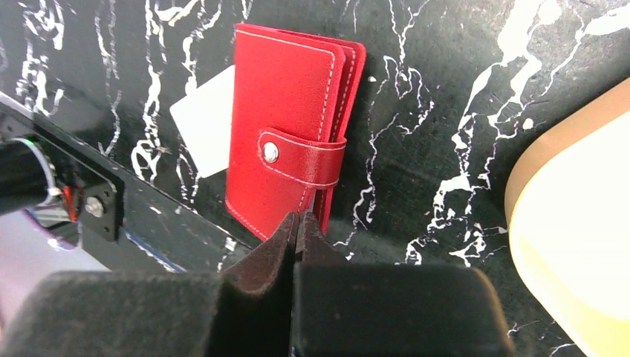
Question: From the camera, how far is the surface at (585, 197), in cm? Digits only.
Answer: 13.3

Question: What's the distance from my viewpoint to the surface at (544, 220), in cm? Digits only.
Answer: 14.2

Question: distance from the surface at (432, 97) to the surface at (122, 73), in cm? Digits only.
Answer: 21.4

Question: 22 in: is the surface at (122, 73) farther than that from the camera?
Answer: no

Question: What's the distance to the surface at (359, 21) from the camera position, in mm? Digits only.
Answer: 154

